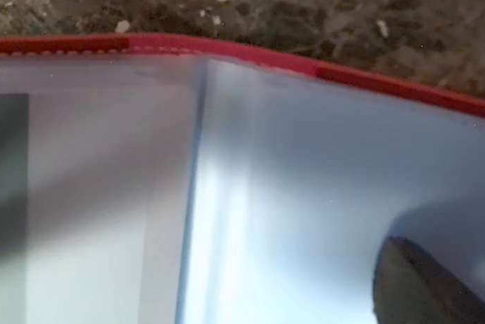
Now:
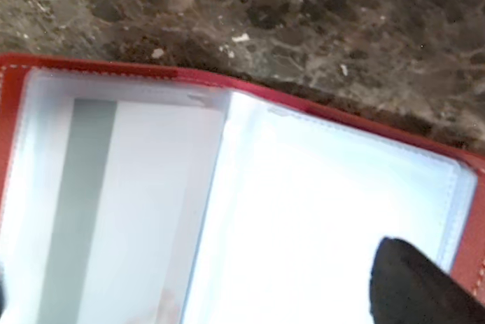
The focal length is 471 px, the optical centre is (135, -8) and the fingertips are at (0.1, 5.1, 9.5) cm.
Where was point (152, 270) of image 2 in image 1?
[119, 307]
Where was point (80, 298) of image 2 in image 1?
out of view
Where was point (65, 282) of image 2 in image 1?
out of view
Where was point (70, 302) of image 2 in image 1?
out of view
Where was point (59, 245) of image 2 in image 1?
out of view
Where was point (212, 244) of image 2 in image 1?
[204, 270]
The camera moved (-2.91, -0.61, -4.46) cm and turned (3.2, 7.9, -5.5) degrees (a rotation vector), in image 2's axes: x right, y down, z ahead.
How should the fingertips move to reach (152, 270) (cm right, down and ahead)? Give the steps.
Same point in image 1: (119, 307)
Lens distortion: small
Corrected for the turn = (119, 307) rotated by (-3.2, -7.9, 5.5) degrees = (18, 347)
Parallax in x = 18 - 152 = -134 px
Pixels from centre = 18 - 135 = -117 px
Depth = (focal length × move right - pixels from centre × move ahead) / parallax = (471 × (-2.91) - (-117) × (-4.46)) / (-134) = (-1370.61 - 521.82) / (-134) = -1892.43 / (-134) = 14.1 cm
Right of the camera ≈ 0.5 cm
Down from the camera ≈ 7.8 cm
From the fingertips = (right, down, depth) - fingertips = (0.5, 7.8, 14.1) - (0.1, 5.1, 9.5) = (0.4, 2.7, 4.6) cm
Between the fingers? no
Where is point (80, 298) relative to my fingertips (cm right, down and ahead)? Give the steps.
Same point in image 1: out of view, so can't triangulate
Estimated depth ≈ 14.2 cm
Right of the camera ≈ -1.7 cm
Down from the camera ≈ 8.6 cm
From the fingertips = (right, down, depth) - fingertips = (-1.7, 8.6, 14.2) - (0.1, 5.1, 9.5) = (-1.8, 3.5, 4.7) cm
Between the fingers? no
